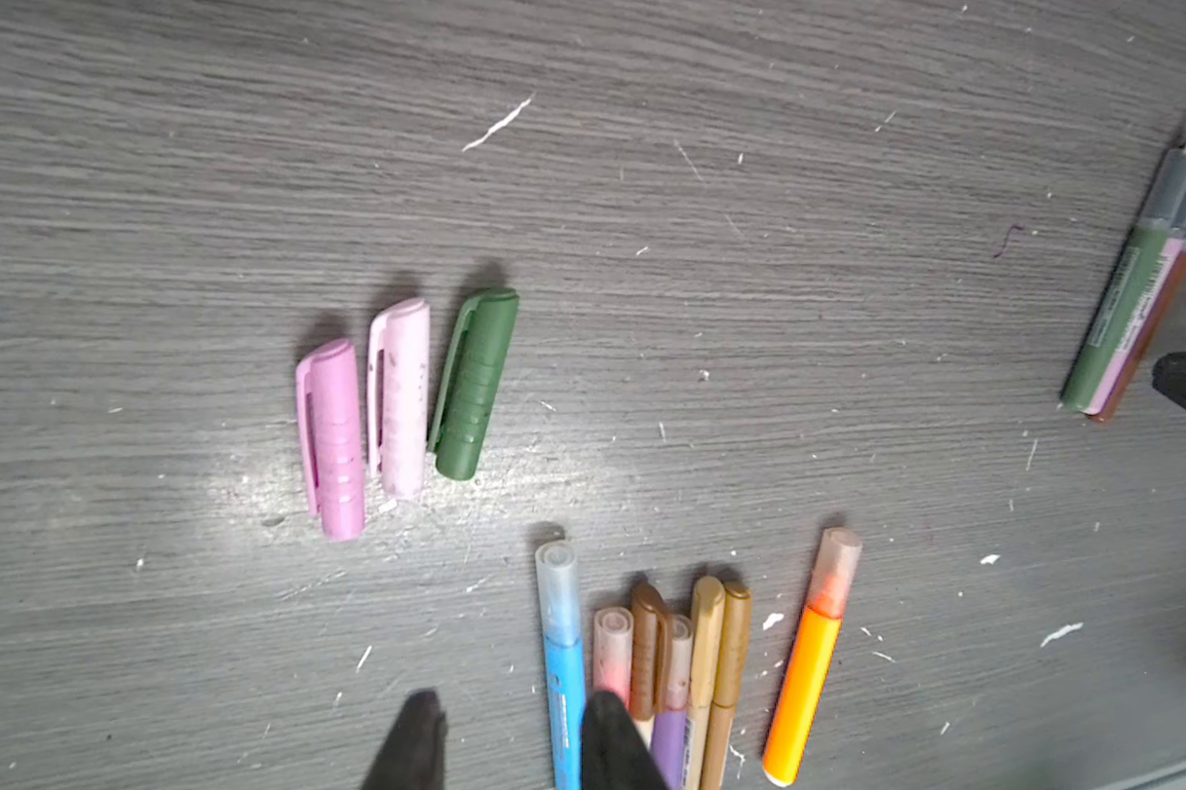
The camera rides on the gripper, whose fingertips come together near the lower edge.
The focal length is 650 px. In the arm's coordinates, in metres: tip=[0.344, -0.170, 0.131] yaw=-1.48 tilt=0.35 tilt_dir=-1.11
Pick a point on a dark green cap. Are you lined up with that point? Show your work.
Dark green cap: pixel (487, 317)
Spot straight below the gripper: (378, 421)
Offset right in the image ≈ 0.034 m
Offset up in the image ≈ 0.027 m
Image right, in the arm's axes = (cos(yaw), sin(yaw)) = (cos(-1.48), sin(-1.48)) = (0.091, -0.996)
Image up, in the arm's axes = (-sin(yaw), cos(yaw)) = (0.996, 0.091)
Move = offset right × image right + offset up × image up = 0.034 × (0.091, -0.996) + 0.027 × (0.996, 0.091) = (0.030, -0.031) m
Target = tip + move = (0.344, -0.170) + (0.030, -0.031) = (0.374, -0.201) m
Distance to move = √(0.030² + (-0.031)²) = 0.043 m
Lined up (within 0.02 m)? 0.043 ≥ 0.02, so no
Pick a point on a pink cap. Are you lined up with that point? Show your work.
Pink cap: pixel (325, 373)
Spot straight below the gripper: (378, 421)
Offset right in the image ≈ -0.014 m
Offset up in the image ≈ 0.016 m
Image right, in the arm's axes = (cos(yaw), sin(yaw)) = (cos(-1.48), sin(-1.48)) = (0.091, -0.996)
Image up, in the arm's axes = (-sin(yaw), cos(yaw)) = (0.996, 0.091)
Move = offset right × image right + offset up × image up = -0.014 × (0.091, -0.996) + 0.016 × (0.996, 0.091) = (0.015, 0.015) m
Target = tip + move = (0.344, -0.170) + (0.015, 0.015) = (0.359, -0.155) m
Distance to move = √(0.015² + 0.015²) = 0.021 m
Lined up (within 0.02 m)? 0.021 ≥ 0.02, so no
